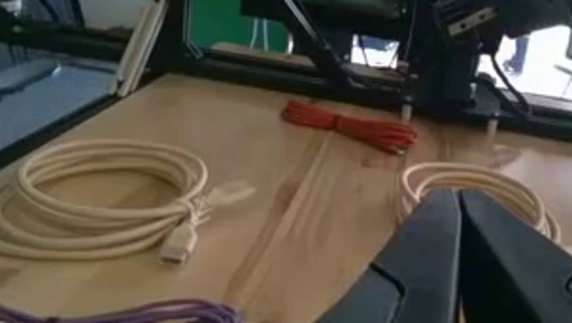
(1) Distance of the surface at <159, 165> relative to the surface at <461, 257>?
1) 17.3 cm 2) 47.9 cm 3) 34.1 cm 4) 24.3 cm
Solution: 2
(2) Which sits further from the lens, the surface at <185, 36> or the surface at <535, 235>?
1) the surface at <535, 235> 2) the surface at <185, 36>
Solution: 2
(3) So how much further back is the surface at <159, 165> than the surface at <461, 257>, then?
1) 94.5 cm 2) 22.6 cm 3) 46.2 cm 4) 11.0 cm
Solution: 3
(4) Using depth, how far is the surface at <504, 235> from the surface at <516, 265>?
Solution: 0.9 cm
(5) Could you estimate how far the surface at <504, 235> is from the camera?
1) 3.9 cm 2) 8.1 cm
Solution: 2
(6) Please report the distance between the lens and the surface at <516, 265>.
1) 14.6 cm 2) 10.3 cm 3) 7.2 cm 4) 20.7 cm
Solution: 3
